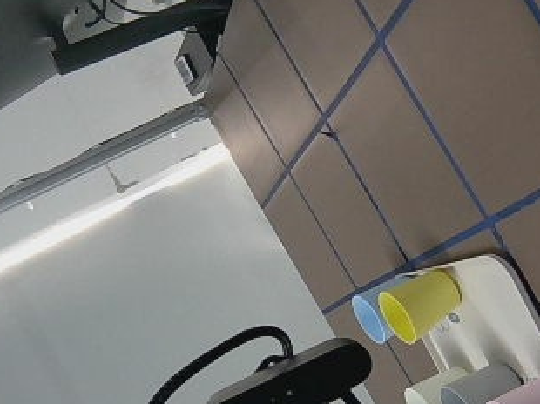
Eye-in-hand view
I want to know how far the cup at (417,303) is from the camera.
Roughly 40.2 in.

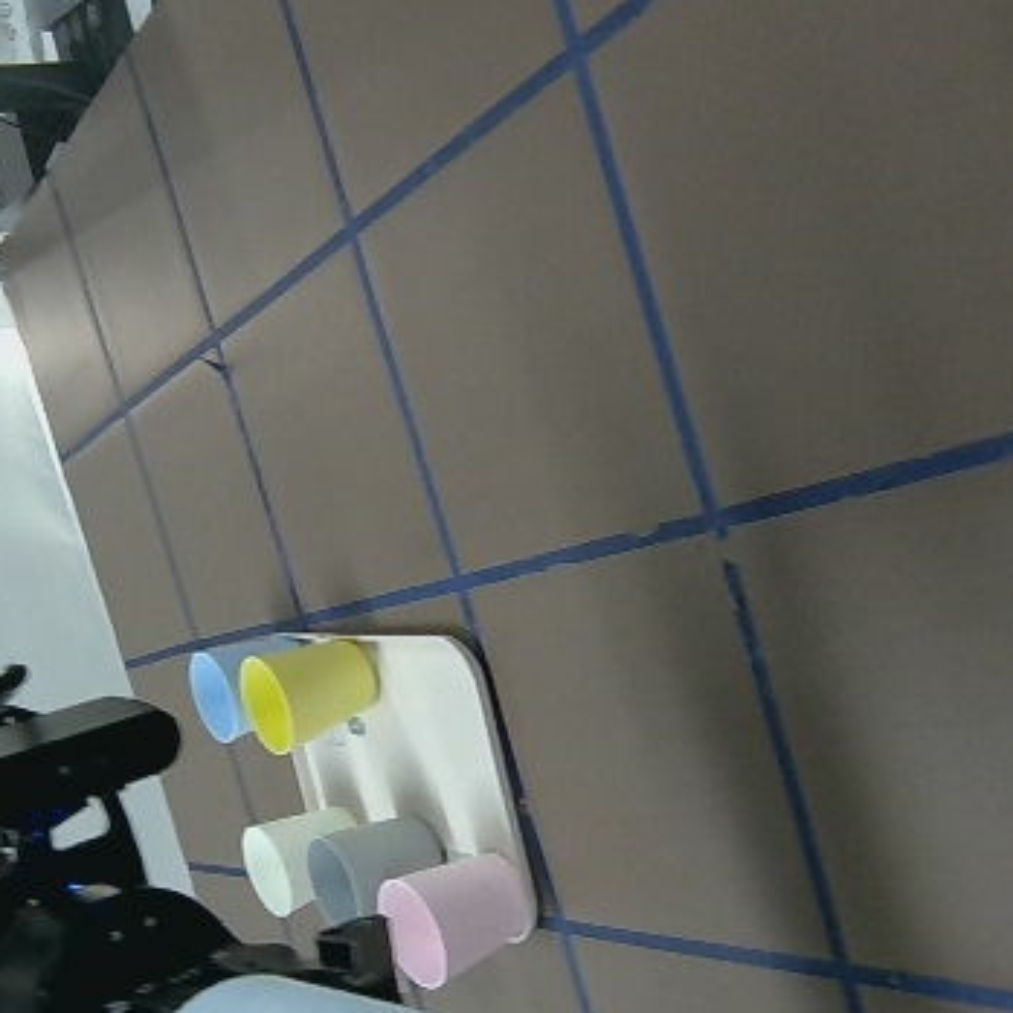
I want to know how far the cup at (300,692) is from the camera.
Roughly 39.2 in.

